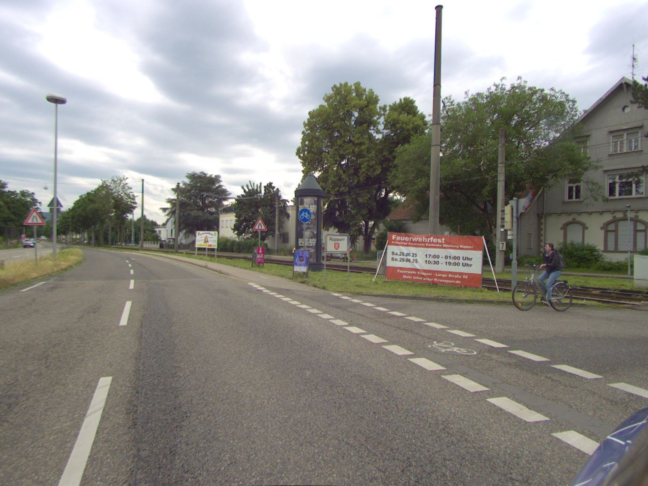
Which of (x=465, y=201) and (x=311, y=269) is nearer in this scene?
(x=311, y=269)

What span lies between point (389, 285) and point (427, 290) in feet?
5.59

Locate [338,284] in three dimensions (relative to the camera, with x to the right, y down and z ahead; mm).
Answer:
(481, 1388, 14239)

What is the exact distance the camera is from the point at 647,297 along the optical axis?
15.6 metres

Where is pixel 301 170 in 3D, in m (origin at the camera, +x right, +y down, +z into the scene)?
(-3.07, -9.45, 54.29)

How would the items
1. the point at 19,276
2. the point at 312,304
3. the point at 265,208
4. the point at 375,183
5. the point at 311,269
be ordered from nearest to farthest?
1. the point at 312,304
2. the point at 19,276
3. the point at 311,269
4. the point at 375,183
5. the point at 265,208

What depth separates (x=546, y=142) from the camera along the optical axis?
30839mm

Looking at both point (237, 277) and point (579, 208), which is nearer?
point (237, 277)

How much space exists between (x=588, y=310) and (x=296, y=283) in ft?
28.5

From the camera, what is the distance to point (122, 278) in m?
15.5

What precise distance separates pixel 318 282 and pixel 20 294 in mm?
8993

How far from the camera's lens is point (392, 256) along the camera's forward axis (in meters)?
15.7

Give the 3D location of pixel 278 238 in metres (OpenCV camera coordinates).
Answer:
(-6.71, -0.62, 58.30)

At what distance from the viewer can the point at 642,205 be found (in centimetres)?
3339

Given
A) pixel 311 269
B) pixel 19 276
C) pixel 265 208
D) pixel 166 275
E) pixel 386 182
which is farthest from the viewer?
pixel 265 208

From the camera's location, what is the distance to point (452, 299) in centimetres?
1163

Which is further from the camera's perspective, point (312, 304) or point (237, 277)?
point (237, 277)

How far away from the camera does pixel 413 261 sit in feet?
50.6

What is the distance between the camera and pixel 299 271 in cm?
1836

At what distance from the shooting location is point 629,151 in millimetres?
33995

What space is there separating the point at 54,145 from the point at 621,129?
42329 mm

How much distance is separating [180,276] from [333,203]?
37.7 m

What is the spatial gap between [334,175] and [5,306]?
42694 mm
